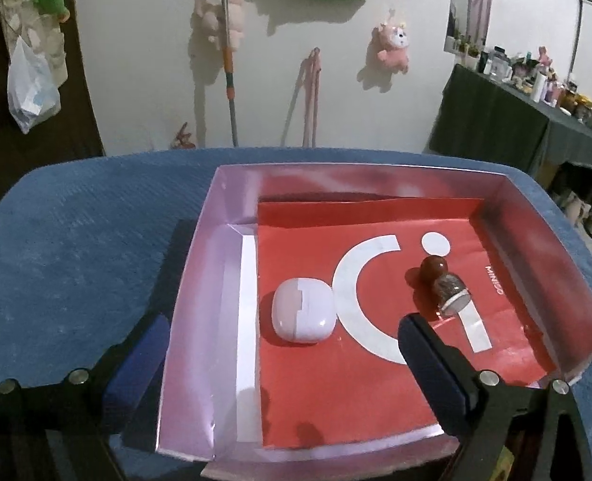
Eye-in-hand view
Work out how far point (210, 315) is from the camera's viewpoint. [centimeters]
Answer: About 20.9 cm.
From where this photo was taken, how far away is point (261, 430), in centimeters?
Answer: About 15.8 cm.
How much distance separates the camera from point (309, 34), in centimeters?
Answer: About 104.9 cm.
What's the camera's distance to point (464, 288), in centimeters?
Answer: About 21.5 cm.
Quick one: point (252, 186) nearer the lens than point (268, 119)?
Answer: Yep.
